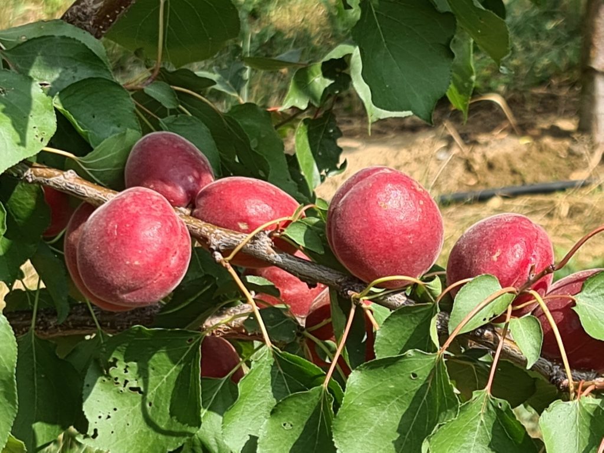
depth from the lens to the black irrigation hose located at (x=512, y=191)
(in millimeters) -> 1705
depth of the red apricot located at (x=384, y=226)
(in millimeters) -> 510
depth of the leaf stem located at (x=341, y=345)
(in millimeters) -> 493
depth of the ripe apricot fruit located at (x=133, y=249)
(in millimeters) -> 515
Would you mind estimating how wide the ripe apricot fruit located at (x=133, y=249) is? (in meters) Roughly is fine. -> 0.05
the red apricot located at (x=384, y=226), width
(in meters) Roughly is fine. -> 0.05
